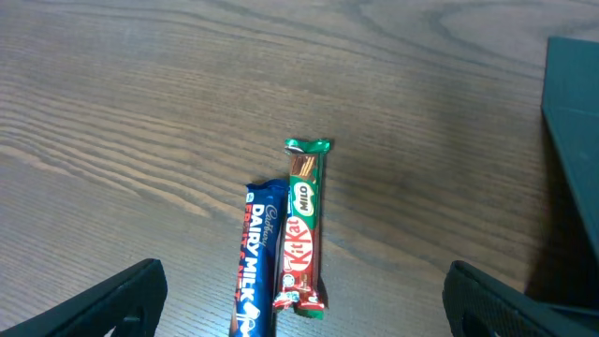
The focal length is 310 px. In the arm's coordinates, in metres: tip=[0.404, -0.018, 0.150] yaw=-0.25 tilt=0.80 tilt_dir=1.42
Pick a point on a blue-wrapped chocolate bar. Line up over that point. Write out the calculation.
Blue-wrapped chocolate bar: at (267, 195)
Spot straight below the gripper: (319, 275)
Gap right in the image ~ -0.042 m
Gap up in the image ~ 0.062 m
Image right, in the arm's axes = (cos(yaw), sin(yaw)) = (cos(-0.25), sin(-0.25)) = (0.969, -0.247)
Image up, in the arm's axes = (-sin(yaw), cos(yaw)) = (0.247, 0.969)
Move = gap right * image right + gap up * image up = -0.042 * (0.969, -0.247) + 0.062 * (0.247, 0.969) = (-0.025, 0.070) m
Target = tip + move = (0.404, -0.018) + (-0.025, 0.070) = (0.379, 0.052) m
Length of the move = sqrt((-0.025)**2 + 0.070**2) = 0.074 m
Lined up before the move (within 0.02 m)? 0.074 >= 0.02, so no
